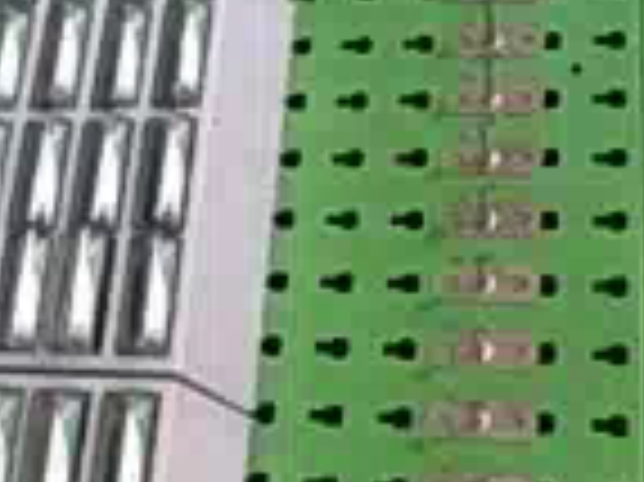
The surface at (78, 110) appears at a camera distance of 643 mm.
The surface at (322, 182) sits 758 mm from the camera.
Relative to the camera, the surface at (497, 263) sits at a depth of 704 mm.
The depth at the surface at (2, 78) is 665 mm.
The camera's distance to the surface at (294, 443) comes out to 694 mm.
